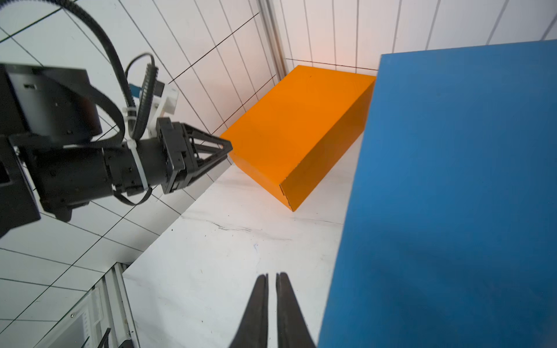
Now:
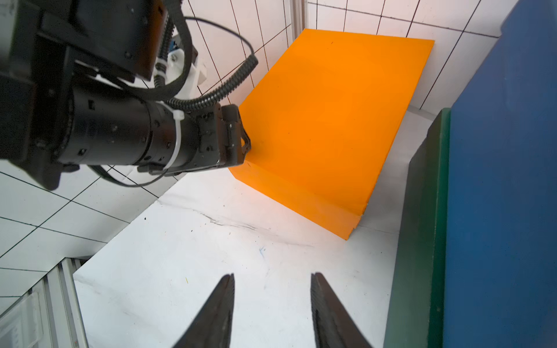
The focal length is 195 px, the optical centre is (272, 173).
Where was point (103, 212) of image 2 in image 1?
[142, 226]
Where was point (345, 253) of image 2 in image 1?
[316, 242]
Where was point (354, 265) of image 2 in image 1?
[323, 251]
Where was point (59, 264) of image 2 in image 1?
[113, 267]
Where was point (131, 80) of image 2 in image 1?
moved
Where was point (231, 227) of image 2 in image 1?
[233, 231]
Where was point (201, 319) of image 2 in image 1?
on the gripper
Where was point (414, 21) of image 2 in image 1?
[357, 67]
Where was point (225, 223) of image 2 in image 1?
[229, 228]
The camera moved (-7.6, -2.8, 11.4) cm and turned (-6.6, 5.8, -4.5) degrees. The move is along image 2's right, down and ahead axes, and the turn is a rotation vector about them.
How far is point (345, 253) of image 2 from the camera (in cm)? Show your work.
Match in image 1: (316, 242)
Lens distortion: small, but non-square pixels can throw off triangulation
Estimated depth ≈ 31.2 cm
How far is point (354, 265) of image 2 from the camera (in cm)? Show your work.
Match in image 1: (323, 251)
Lens distortion: small, but non-square pixels can throw off triangulation
Estimated depth ≈ 30.1 cm
